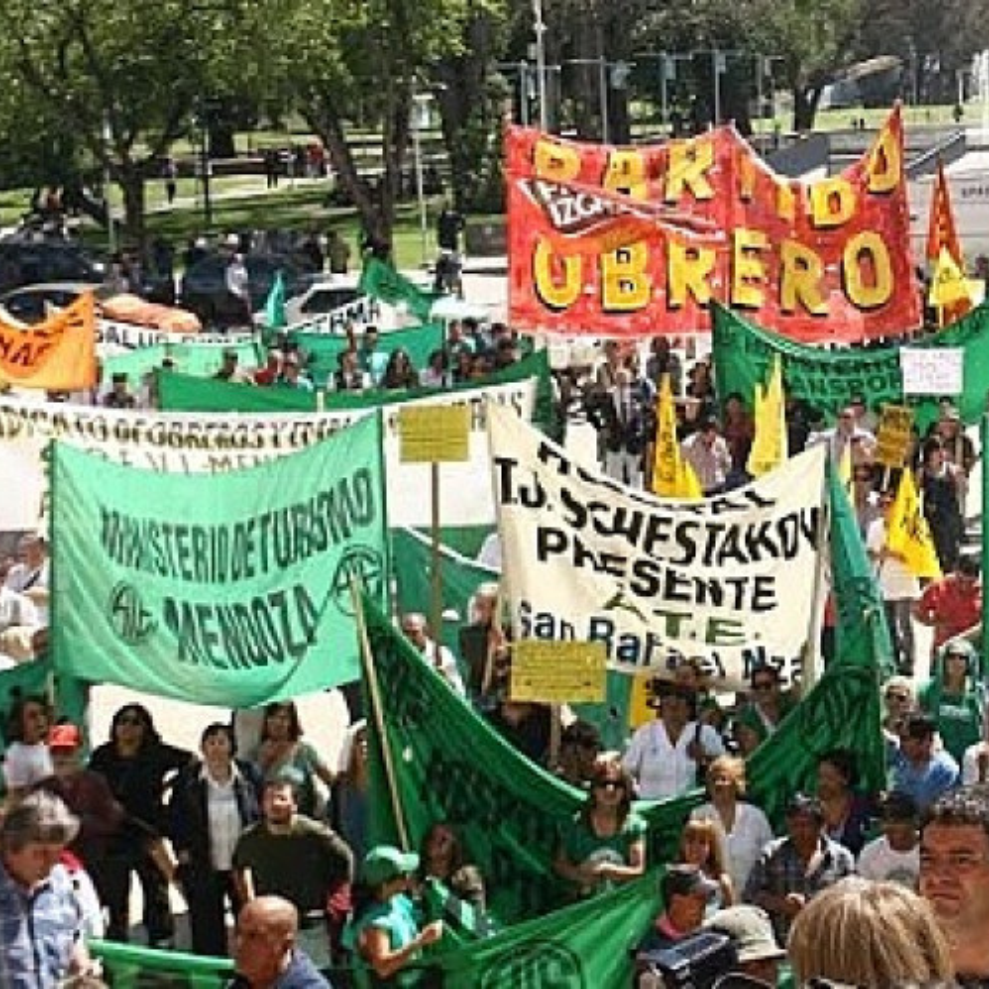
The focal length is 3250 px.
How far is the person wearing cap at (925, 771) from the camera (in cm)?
1110.9
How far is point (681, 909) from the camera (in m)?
9.19
